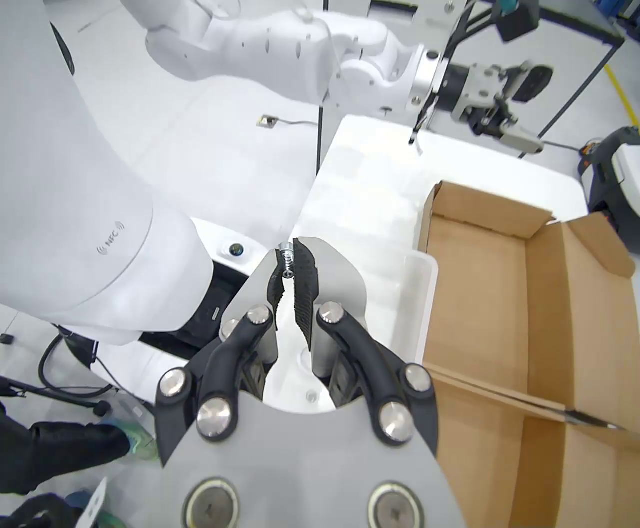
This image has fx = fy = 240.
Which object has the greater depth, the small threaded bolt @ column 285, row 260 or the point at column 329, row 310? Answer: the small threaded bolt @ column 285, row 260
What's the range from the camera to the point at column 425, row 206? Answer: 45.6 cm
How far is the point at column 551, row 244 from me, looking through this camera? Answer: 38.7 cm
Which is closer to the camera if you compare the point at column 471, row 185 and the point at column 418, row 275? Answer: the point at column 418, row 275
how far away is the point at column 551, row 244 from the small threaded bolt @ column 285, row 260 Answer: 51.6 cm
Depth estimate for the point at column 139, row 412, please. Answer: 86.4 cm
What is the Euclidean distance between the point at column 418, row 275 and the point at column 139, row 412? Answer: 108.7 cm
